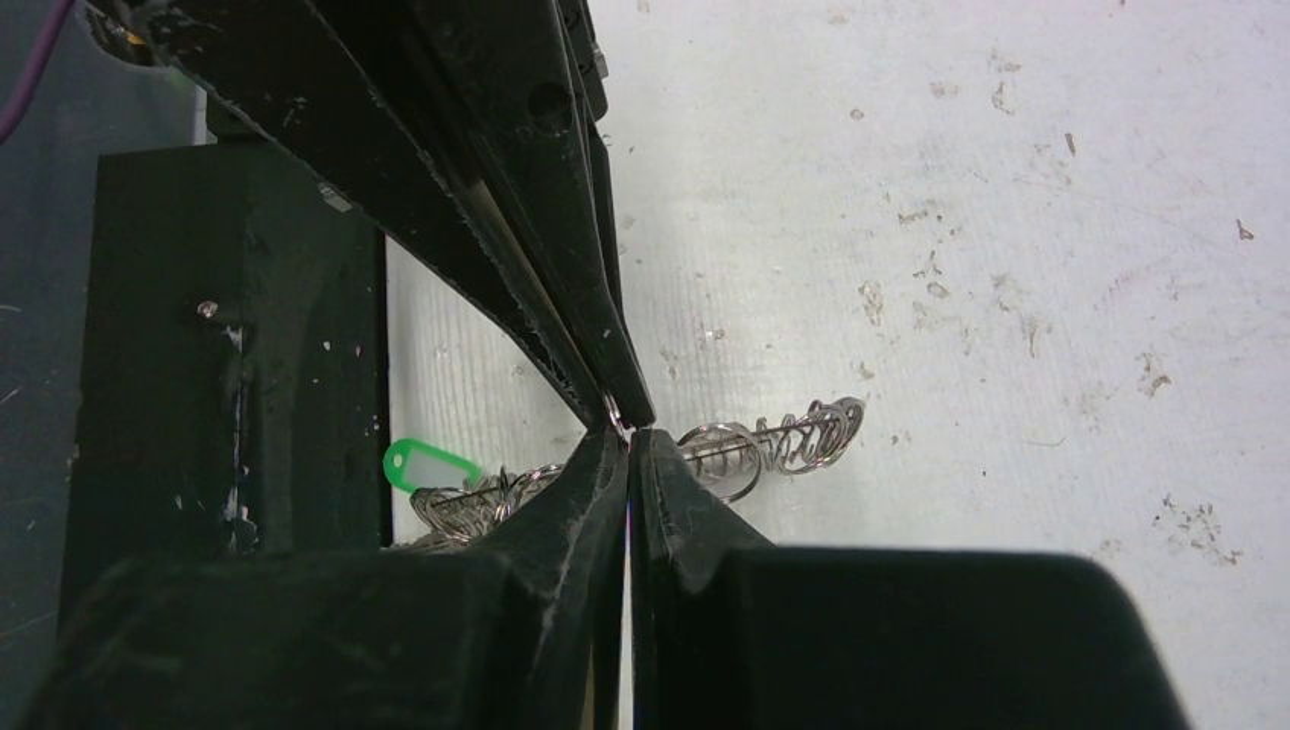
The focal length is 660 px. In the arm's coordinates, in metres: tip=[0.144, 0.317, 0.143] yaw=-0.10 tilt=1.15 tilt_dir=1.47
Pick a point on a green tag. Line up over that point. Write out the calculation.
Green tag: at (423, 464)
Spot straight below the gripper: (631, 494)
Gap right in the picture ≈ -0.091 m
Gap up in the picture ≈ 0.014 m
Picture right, in the arm's axes = (cos(yaw), sin(yaw)) = (cos(-0.10), sin(-0.10)) = (0.995, -0.100)
Picture up, in the arm's axes = (-sin(yaw), cos(yaw)) = (0.100, 0.995)
Move = gap right × picture right + gap up × picture up = -0.091 × (0.995, -0.100) + 0.014 × (0.100, 0.995) = (-0.089, 0.023) m
Goal = tip + move = (0.144, 0.317) + (-0.089, 0.023) = (0.055, 0.340) m
Distance to move = √((-0.089)² + 0.023²) = 0.092 m
Lined up before moving (within 0.02 m)? 0.092 ≥ 0.02, so no
